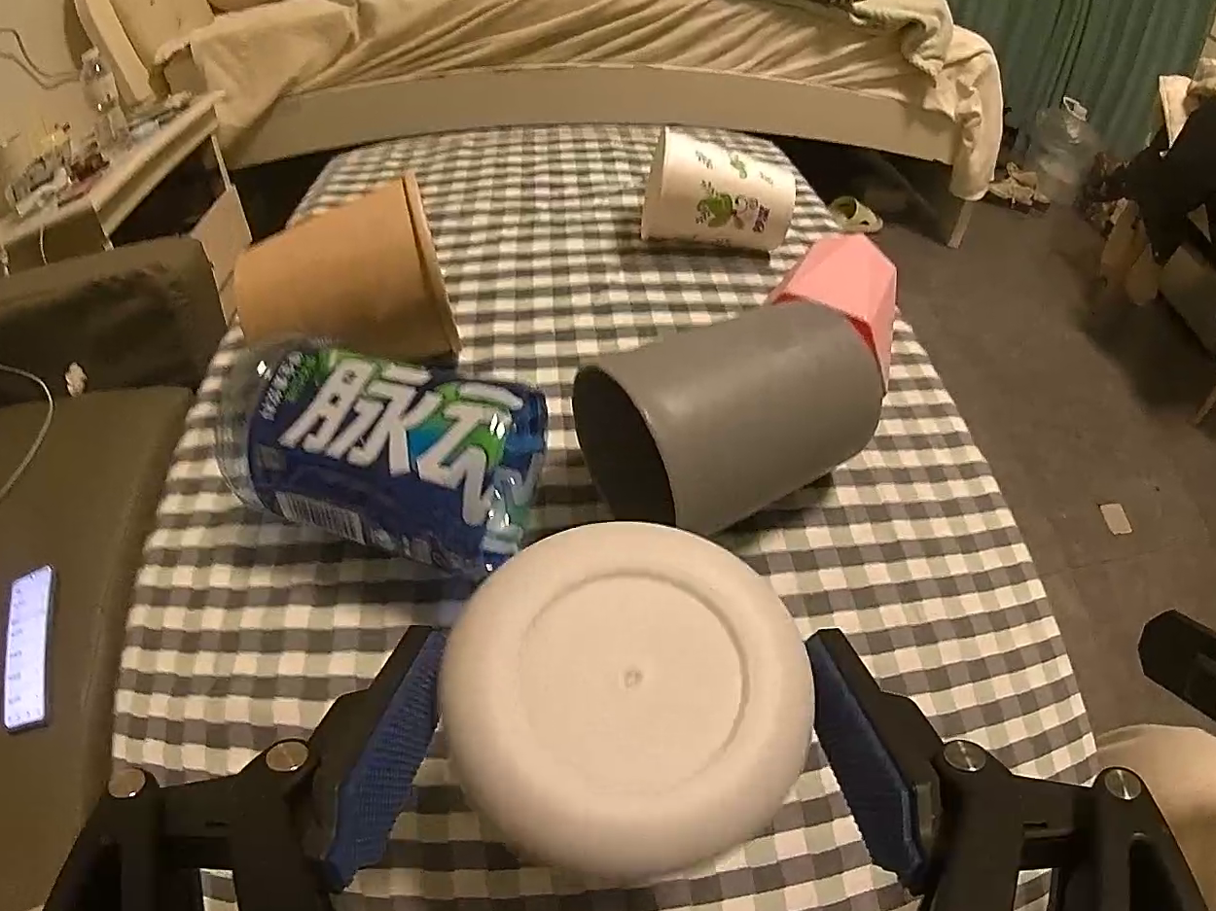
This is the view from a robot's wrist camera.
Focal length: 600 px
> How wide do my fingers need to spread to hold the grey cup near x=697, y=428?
2.5 inches.
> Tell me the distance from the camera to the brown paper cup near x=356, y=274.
8.2 inches.
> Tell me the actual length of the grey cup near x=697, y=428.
4.5 inches.
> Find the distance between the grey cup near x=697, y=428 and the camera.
6.9 inches.
